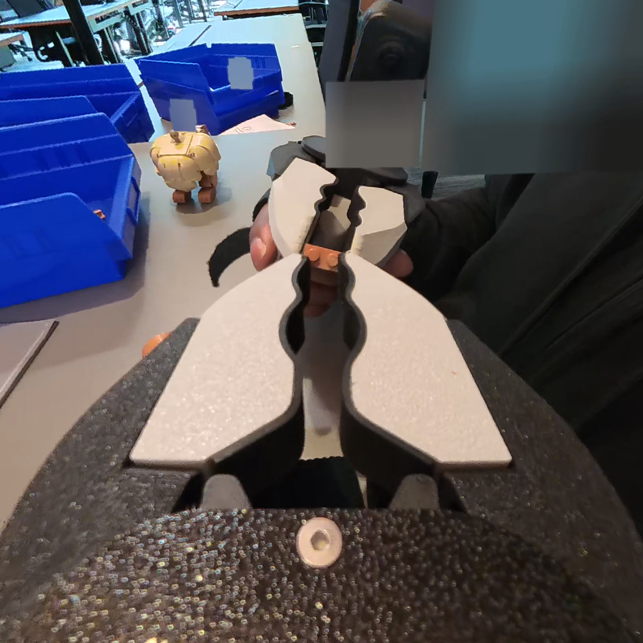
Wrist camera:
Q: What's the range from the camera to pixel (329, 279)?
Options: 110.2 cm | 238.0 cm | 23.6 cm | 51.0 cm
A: 23.6 cm
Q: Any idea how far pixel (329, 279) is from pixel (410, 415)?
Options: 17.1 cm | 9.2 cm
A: 17.1 cm
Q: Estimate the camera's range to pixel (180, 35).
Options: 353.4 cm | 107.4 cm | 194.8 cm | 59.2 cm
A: 194.8 cm
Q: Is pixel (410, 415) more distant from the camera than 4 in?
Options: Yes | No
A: No
